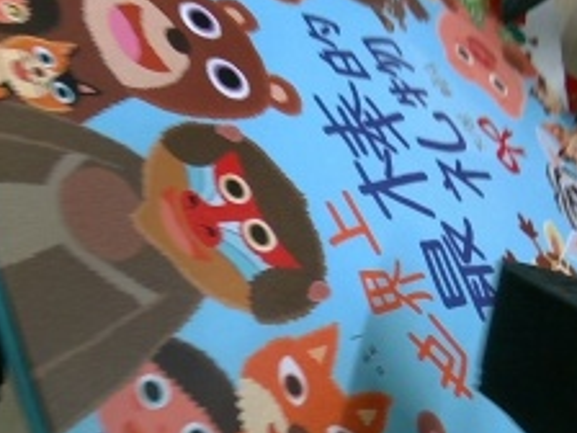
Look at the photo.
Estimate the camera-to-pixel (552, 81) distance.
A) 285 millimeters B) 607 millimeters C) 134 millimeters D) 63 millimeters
A) 285 millimeters
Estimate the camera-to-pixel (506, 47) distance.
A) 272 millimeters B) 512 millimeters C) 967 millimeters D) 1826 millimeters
A) 272 millimeters
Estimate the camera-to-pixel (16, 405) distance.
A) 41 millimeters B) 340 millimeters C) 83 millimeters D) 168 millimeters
D) 168 millimeters
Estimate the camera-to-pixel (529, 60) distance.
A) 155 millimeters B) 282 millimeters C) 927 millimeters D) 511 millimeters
B) 282 millimeters
